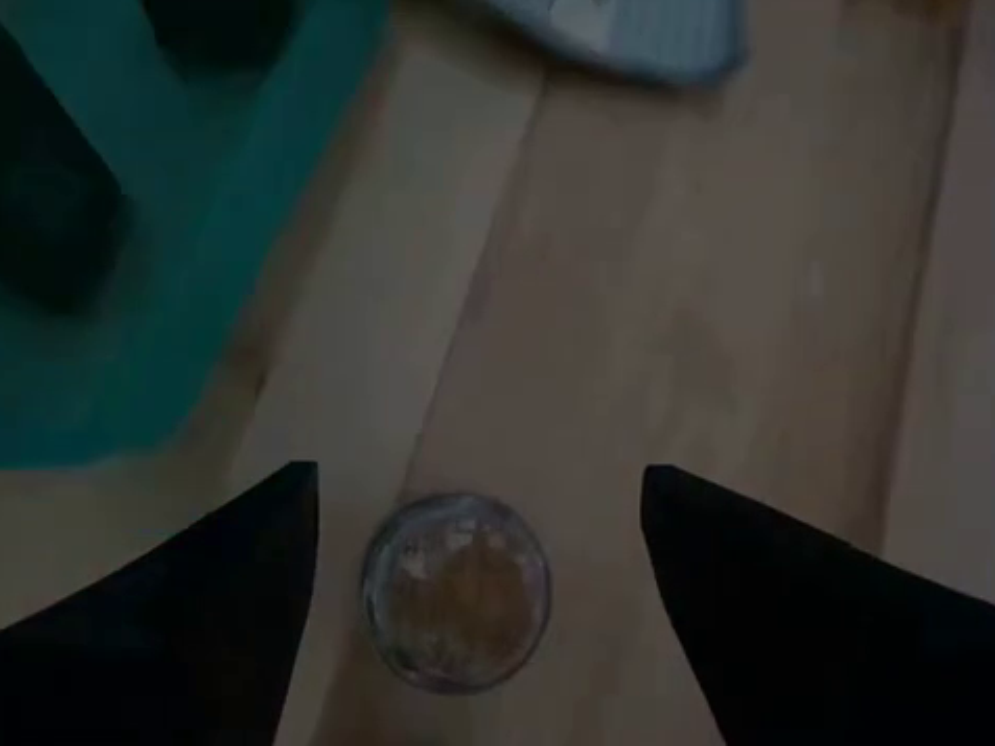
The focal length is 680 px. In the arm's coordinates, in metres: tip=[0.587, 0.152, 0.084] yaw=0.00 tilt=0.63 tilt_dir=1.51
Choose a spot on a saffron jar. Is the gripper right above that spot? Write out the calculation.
Saffron jar: at (456, 590)
Where the gripper would land: (477, 505)
Offset right in the image ≈ -0.005 m
Offset up in the image ≈ -0.016 m
Image right, in the arm's axes = (cos(yaw), sin(yaw)) = (cos(0.00), sin(0.00)) = (1.000, 0.000)
Image up, in the arm's axes = (-sin(yaw), cos(yaw)) = (0.000, 1.000)
Move = offset right × image right + offset up × image up = -0.005 × (1.000, 0.000) + (-0.016) × (0.000, 1.000) = (-0.005, -0.016) m
Target = tip + move = (0.587, 0.152) + (-0.005, -0.016) = (0.582, 0.136) m
Distance to move = √((-0.005)² + (-0.016)²) = 0.017 m
Lined up (within 0.02 m)? 0.017 < 0.02, so yes
